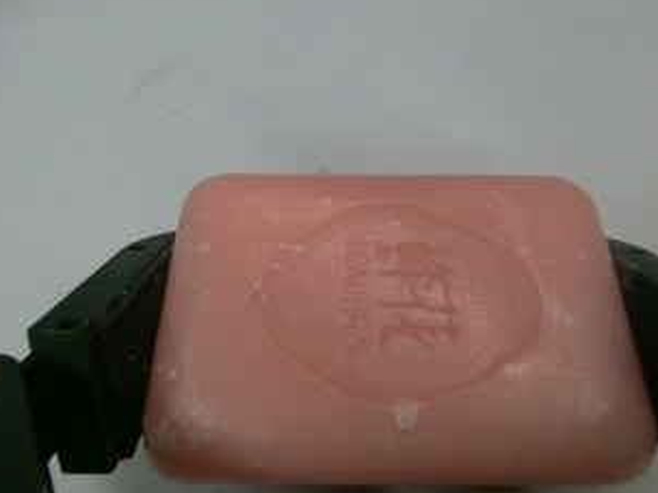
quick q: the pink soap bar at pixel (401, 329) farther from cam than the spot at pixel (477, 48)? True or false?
false
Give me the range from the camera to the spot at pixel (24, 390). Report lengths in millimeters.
58
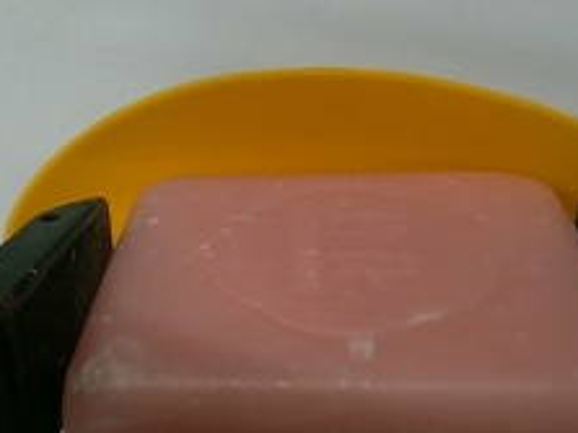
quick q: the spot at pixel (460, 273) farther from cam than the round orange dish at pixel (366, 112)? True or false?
false
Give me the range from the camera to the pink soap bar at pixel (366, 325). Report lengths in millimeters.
70
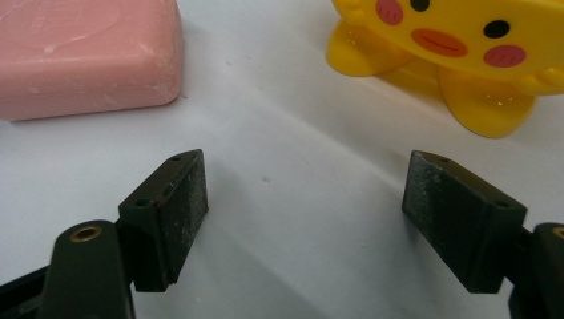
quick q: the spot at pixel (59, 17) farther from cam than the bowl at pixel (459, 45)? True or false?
true
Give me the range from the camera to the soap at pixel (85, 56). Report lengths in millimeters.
101
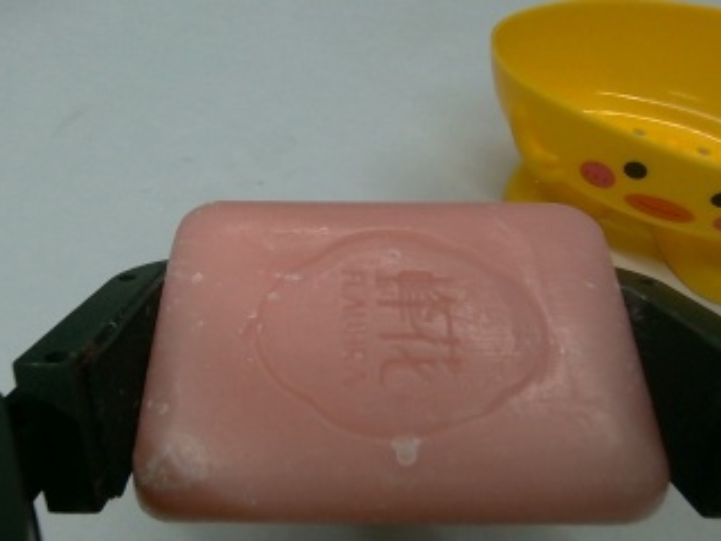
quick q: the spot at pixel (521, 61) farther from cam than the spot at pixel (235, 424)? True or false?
true
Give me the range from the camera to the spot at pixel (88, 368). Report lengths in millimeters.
62
